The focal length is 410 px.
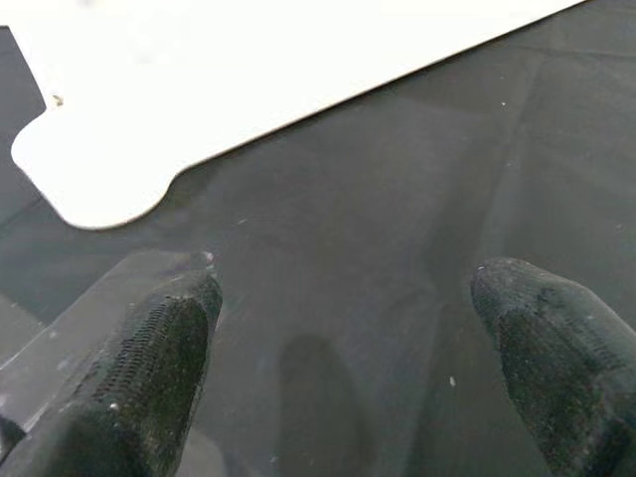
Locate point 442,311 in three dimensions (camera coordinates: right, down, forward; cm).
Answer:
(4.8, 2.9, 16.1)

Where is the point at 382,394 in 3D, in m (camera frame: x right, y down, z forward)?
(0.021, 0.055, 0.142)

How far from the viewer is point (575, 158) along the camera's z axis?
0.216 meters

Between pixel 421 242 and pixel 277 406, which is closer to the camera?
pixel 277 406

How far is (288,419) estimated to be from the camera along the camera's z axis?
0.453ft

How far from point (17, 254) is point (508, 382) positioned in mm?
215

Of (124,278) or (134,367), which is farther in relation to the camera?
(124,278)

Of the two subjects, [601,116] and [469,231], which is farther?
[601,116]

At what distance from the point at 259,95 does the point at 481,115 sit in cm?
13.6

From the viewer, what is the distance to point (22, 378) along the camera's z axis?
0.151 metres

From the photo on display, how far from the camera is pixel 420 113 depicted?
25.2 centimetres

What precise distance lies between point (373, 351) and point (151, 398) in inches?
3.98

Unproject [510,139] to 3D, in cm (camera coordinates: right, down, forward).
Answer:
(10.8, -5.6, 23.0)

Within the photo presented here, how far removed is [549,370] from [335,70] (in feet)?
0.772

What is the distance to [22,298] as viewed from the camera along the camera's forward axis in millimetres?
176

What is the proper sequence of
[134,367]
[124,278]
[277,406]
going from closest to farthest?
[134,367] < [277,406] < [124,278]

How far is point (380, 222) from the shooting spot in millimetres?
195

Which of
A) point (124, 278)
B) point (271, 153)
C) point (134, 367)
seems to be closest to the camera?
point (134, 367)

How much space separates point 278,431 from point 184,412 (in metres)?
0.069

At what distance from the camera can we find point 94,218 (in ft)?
0.664

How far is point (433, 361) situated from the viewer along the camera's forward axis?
0.148m

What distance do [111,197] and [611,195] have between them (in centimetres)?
25.0

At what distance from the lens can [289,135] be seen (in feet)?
0.801
